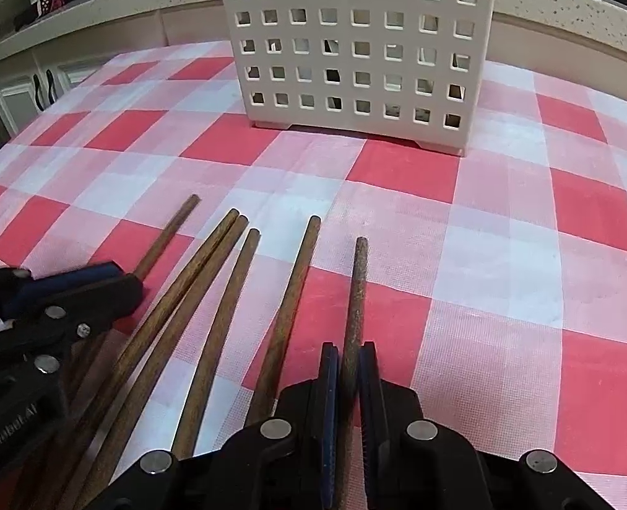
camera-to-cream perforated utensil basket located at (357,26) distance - 17 cm
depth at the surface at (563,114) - 24 cm
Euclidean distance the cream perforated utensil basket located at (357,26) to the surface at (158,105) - 20 cm
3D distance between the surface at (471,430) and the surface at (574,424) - 4 cm
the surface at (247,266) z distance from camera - 16 cm
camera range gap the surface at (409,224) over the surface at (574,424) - 7 cm
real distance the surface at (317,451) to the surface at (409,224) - 12 cm
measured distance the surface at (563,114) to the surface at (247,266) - 26 cm
